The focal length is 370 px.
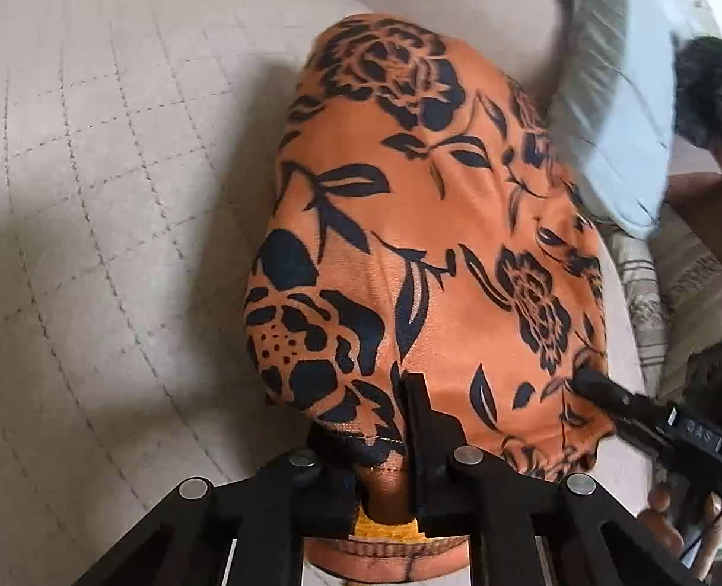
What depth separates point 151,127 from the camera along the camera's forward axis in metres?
0.14

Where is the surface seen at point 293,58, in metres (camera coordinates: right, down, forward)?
(-0.049, -0.162, 0.216)

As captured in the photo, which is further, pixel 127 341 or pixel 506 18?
pixel 506 18

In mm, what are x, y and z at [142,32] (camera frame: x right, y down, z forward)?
(-127, -146, 141)

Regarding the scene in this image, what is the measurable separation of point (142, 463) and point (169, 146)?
12.8cm

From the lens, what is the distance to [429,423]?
9.4 centimetres

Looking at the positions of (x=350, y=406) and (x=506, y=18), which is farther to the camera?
(x=506, y=18)

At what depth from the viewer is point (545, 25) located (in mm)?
370

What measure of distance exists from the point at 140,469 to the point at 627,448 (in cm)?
54.3

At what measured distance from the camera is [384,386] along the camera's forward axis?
3.84 inches

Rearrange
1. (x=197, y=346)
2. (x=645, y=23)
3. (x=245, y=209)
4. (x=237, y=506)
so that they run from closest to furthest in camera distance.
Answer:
1. (x=237, y=506)
2. (x=197, y=346)
3. (x=245, y=209)
4. (x=645, y=23)

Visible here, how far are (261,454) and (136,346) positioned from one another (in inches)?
2.41

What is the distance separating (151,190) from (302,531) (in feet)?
0.44

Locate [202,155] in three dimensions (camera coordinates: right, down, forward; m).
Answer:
(-0.073, -0.062, 0.149)

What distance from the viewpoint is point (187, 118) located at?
0.15 meters

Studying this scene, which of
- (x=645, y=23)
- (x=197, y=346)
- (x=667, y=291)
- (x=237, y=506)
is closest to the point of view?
(x=237, y=506)

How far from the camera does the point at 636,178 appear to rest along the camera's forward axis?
0.44m

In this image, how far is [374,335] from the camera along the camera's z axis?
102mm

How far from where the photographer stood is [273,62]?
0.20 m

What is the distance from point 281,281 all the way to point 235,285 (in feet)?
0.16

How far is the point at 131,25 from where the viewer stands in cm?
13.7

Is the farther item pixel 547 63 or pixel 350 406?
pixel 547 63

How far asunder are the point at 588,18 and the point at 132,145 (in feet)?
2.11
